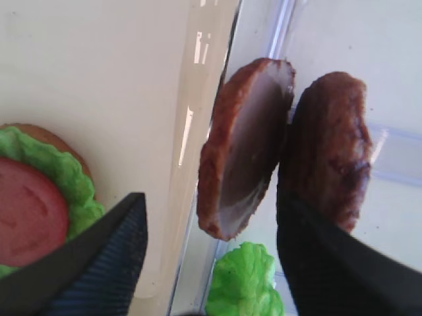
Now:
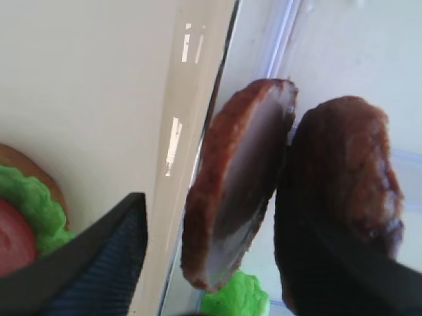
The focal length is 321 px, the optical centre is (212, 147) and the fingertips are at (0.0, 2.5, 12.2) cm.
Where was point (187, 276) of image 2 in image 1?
[202, 222]
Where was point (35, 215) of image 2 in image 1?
[68, 187]
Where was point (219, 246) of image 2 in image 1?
[228, 197]
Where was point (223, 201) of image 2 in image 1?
[231, 154]
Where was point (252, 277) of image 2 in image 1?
[259, 245]
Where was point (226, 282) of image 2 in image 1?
[235, 235]
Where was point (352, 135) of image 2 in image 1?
[334, 100]
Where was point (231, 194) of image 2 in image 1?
[237, 149]
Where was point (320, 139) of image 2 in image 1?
[312, 110]
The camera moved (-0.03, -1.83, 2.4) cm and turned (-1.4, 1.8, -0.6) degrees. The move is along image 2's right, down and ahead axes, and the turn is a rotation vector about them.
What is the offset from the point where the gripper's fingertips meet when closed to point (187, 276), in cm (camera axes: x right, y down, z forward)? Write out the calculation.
Match in image 1: (202, 222)
Lens distortion: small
Corrected for the turn = (202, 222) rotated by (1.4, -1.8, 0.6) degrees = (191, 214)
Shift in y = 214 - 276 = -62 px
Pixels from centre = 214 - 147 = 67 px
Depth = (focal length × move down - pixels from centre × move ahead) / shift = (321 × (-1.83) - 67 × 2.4) / (-62) = (-587.43 - 160.8) / (-62) = -748.23 / (-62) = 12.1 cm
Right of the camera = (x - centre x) × depth / focal length = (187 - 212) × 12.1 / 321 = -0.9 cm
Down from the camera = (y - centre y) × depth / focal length = (276 - 147) × 12.1 / 321 = 4.9 cm
From the fingertips = (right, down, depth) - fingertips = (-0.9, 4.9, 12.1) - (0.0, 2.5, 12.2) = (-0.9, 2.4, -0.1) cm
If I closed now, would that point be between the fingertips? no
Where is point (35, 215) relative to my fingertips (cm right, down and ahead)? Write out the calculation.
Match in image 1: (68, 187)
Lens distortion: small
Corrected for the turn = (68, 187) rotated by (1.4, -1.8, 0.6) degrees = (56, 178)
Shift in y = 178 - 215 = -37 px
Pixels from centre = 178 - 147 = 31 px
Depth = (focal length × move down - pixels from centre × move ahead) / shift = (321 × (-1.83) - 31 × 2.4) / (-37) = (-587.43 - 74.4) / (-37) = -661.83 / (-37) = 17.9 cm
Right of the camera = (x - centre x) × depth / focal length = (35 - 212) × 17.9 / 321 = -9.9 cm
Down from the camera = (y - centre y) × depth / focal length = (215 - 147) × 17.9 / 321 = 3.8 cm
From the fingertips = (right, down, depth) - fingertips = (-9.9, 3.8, 17.9) - (0.0, 2.5, 12.2) = (-9.9, 1.3, 5.7) cm
If I closed now, would that point be between the fingertips? no
